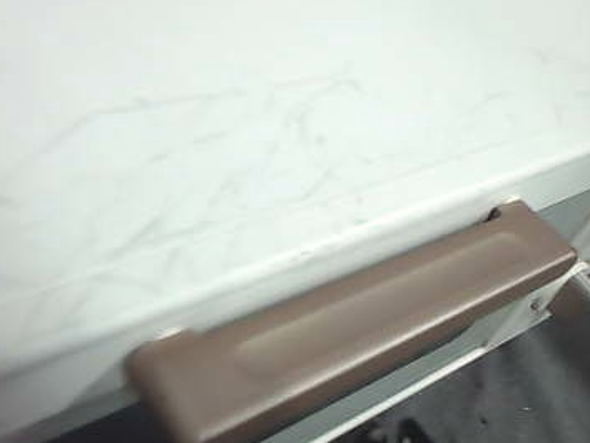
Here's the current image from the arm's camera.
<question>How long would a straight line from the spot at (413,47) to the handle located at (348,335) be? Tell me briefly.</question>
<answer>I get 11.4 cm.</answer>
<question>Looking at this photo, is the handle located at (348,335) or the spot at (413,47) farther from where the picture was taken? Tell me briefly.</question>
<answer>The spot at (413,47) is farther.</answer>
<question>the depth at the spot at (244,154)? Tell me briefly.</question>
<answer>20.1 cm or so.</answer>
<question>How far is the spot at (395,264) from where the picture was taken? Tell me briefly.</question>
<answer>Estimated at 20.9 cm.</answer>
<question>Which of these two is further from the camera: the spot at (226,239), the spot at (463,278)? Tell me briefly.</question>
<answer>I'd go with the spot at (463,278).</answer>
<question>Need depth of the spot at (4,132) from the camera. Tell me briefly.</question>
<answer>Depth: 18.5 cm.</answer>
